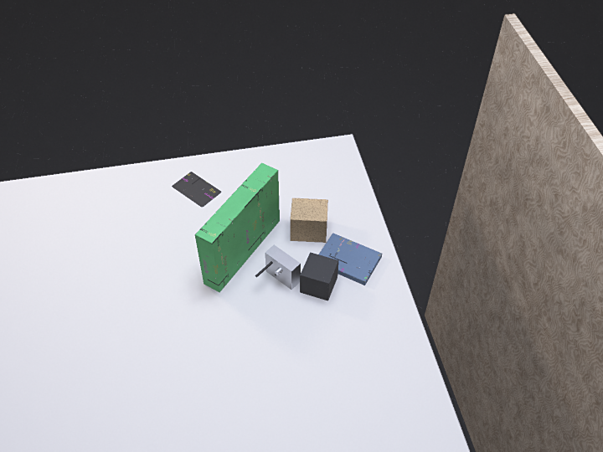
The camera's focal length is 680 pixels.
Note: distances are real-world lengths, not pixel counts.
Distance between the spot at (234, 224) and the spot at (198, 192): 24 cm
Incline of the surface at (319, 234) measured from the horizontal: 90°
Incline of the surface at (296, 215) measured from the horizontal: 2°
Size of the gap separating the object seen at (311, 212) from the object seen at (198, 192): 15 cm
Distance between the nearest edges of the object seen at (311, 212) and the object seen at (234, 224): 2 cm
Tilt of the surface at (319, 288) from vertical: 0°
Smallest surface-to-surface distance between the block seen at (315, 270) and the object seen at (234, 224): 11 cm
